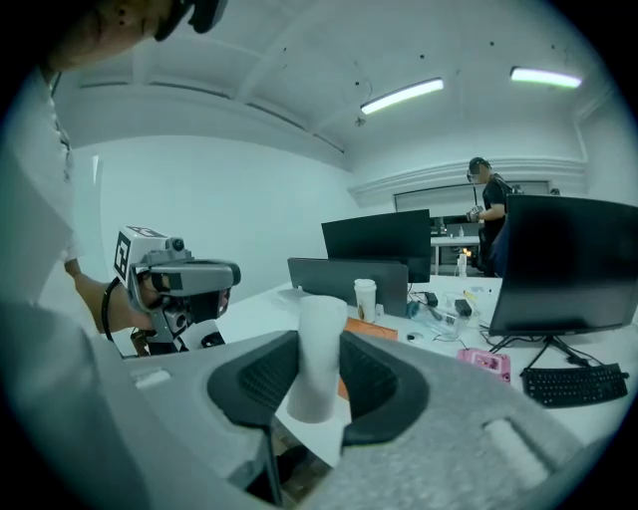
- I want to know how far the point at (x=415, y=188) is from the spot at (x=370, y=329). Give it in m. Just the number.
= 3.68
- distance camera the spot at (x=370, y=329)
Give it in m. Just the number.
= 0.49
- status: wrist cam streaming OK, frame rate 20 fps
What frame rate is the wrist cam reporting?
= 20 fps
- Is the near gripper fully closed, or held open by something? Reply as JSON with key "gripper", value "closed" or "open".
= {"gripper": "open"}
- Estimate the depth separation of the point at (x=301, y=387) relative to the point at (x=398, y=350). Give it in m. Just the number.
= 0.03
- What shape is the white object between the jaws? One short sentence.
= It's roughly cylindrical.
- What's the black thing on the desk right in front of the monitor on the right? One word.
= Keyboard
